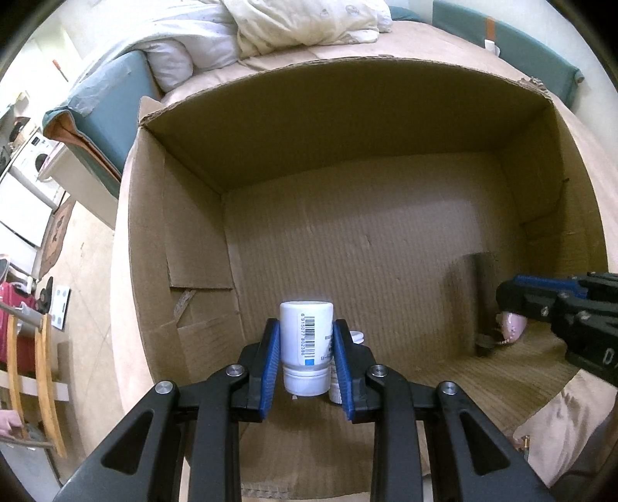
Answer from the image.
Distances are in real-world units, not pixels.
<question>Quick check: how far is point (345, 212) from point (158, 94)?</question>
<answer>Roughly 780 mm</answer>
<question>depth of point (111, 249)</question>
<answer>Roughly 890 mm</answer>
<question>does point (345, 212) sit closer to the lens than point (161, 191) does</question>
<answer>No</answer>
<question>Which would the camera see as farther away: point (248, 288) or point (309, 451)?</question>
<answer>Point (248, 288)</answer>
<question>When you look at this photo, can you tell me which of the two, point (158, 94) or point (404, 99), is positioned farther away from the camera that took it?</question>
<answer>Point (158, 94)</answer>
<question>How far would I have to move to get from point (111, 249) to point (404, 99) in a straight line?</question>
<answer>Roughly 1290 mm</answer>
